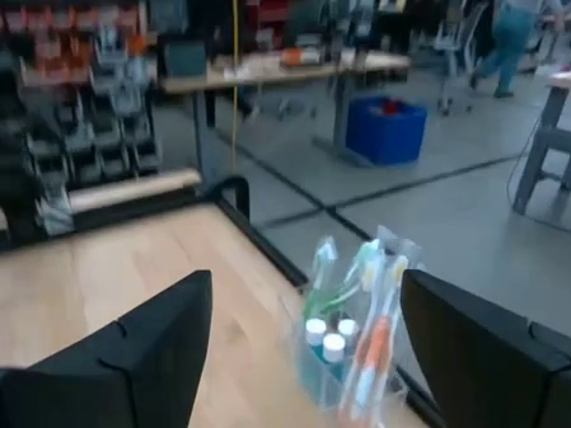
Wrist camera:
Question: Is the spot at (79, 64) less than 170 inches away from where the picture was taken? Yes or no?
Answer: yes

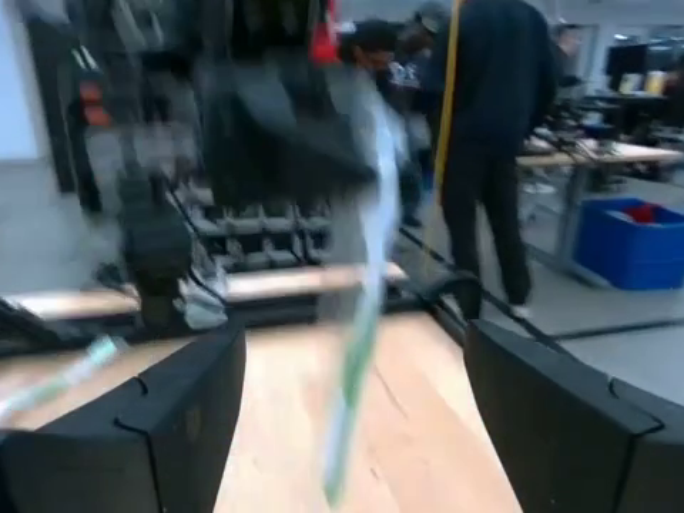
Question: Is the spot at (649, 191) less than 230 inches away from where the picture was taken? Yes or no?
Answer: yes

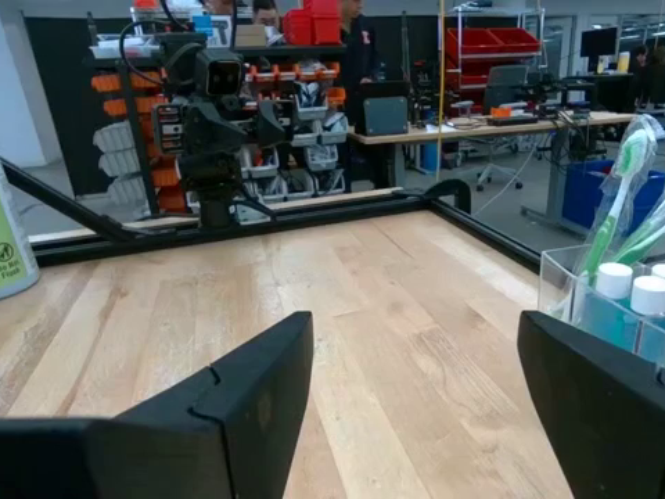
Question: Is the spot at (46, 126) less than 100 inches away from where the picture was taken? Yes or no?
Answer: no

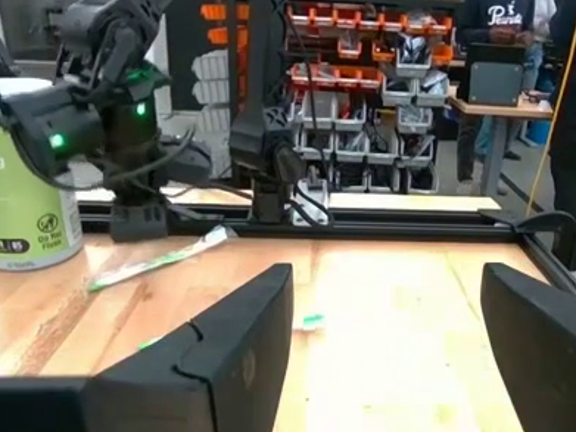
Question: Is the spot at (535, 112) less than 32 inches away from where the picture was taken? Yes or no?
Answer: no

